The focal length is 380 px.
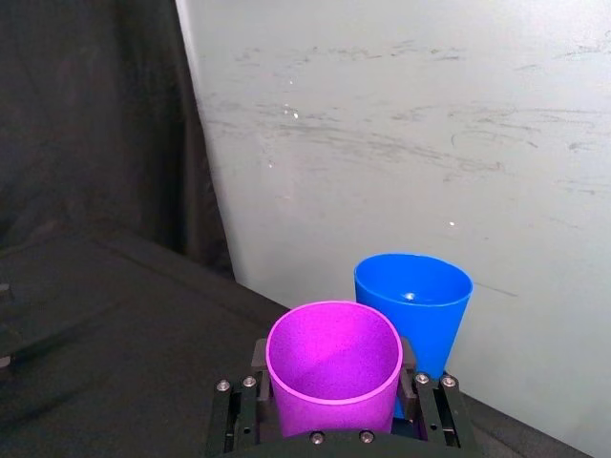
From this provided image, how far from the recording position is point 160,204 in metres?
0.853

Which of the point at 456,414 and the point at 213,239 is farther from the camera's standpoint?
the point at 213,239

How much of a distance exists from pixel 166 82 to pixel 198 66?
0.338 ft

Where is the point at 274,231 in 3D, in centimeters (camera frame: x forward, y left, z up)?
(89.2, 7.2, -0.4)

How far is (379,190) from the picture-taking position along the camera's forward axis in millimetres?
648

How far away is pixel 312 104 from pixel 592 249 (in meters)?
0.478

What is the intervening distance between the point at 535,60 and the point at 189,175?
0.707 metres

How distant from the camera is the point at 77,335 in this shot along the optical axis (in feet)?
1.465

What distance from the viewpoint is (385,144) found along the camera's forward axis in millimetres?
608

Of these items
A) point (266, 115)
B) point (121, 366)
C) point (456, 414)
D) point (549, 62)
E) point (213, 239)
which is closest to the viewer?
point (456, 414)

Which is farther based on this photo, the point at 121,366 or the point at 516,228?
the point at 516,228

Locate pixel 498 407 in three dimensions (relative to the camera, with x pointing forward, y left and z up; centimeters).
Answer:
(64.7, -33.7, -31.0)

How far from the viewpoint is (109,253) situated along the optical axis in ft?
2.077

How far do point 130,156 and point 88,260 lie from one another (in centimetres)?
25.7

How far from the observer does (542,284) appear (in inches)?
20.51

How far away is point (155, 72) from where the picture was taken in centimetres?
77.0

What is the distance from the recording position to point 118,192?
0.779 m

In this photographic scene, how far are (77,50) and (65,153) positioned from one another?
0.185 m

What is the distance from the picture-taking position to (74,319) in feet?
1.560

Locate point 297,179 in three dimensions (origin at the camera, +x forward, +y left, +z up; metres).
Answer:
(0.775, 0.016, 0.103)

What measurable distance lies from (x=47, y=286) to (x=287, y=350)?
53.3 centimetres

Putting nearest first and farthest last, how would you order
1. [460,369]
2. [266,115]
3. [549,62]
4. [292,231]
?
[549,62] → [460,369] → [266,115] → [292,231]

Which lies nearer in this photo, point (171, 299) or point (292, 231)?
point (171, 299)
